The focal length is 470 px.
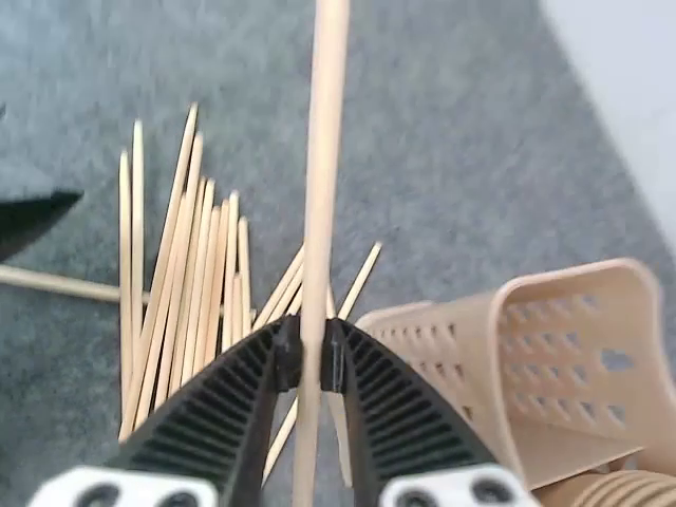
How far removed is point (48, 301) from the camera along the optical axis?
0.845ft

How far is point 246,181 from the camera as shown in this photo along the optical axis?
0.984 feet

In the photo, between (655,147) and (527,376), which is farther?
(655,147)

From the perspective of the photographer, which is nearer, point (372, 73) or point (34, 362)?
point (34, 362)

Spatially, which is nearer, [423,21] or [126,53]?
[126,53]

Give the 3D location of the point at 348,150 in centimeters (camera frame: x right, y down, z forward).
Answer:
(0.0, -7.1, 32.4)

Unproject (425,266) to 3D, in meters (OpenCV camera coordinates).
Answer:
(0.053, 0.009, 0.327)

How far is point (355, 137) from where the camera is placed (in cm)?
32.7

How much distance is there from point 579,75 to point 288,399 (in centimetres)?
34.7

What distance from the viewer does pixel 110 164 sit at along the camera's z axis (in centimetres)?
27.9

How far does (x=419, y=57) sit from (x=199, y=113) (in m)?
0.17

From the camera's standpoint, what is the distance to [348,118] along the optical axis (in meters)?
0.33

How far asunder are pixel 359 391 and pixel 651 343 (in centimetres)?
13.4

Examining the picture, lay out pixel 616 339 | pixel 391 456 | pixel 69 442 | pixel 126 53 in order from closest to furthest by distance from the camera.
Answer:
pixel 391 456, pixel 616 339, pixel 69 442, pixel 126 53

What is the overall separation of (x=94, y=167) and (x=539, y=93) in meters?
0.33

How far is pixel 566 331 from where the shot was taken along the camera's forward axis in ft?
0.71

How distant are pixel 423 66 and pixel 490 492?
0.33 m

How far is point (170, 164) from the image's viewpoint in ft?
0.95

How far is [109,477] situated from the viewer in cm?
7.3

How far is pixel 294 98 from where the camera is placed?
31.8 centimetres

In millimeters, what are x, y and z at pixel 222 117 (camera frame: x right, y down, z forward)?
(-80, -86, 302)

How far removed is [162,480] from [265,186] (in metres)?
0.24

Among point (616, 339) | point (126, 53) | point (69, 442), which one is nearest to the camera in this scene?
point (616, 339)
